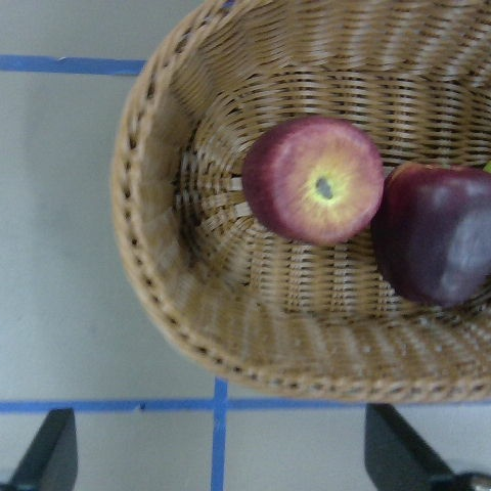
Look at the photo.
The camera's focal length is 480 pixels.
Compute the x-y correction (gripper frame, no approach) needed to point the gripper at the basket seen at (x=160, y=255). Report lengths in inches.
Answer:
The sideways and vertical offset from the gripper's axis to the basket seen at (x=160, y=255) is 1.0 inches left and 1.6 inches up.
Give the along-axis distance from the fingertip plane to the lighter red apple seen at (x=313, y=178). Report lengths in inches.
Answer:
4.0 inches from the fingertips.
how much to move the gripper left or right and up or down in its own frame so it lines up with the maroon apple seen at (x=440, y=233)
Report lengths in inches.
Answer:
To line the gripper up with the maroon apple seen at (x=440, y=233) in its own frame, it should move 5.1 inches right and 2.1 inches up.
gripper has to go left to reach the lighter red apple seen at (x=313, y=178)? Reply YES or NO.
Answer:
NO
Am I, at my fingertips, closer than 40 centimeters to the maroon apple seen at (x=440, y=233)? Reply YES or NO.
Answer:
YES
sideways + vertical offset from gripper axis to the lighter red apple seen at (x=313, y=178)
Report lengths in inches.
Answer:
Move the gripper 2.2 inches right and 3.3 inches up.
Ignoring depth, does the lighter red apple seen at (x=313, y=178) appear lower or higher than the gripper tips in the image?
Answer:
In the image, the lighter red apple seen at (x=313, y=178) appears higher than the gripper tips.
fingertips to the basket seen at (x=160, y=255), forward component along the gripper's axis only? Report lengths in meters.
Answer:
About 0.118 meters along the axis.
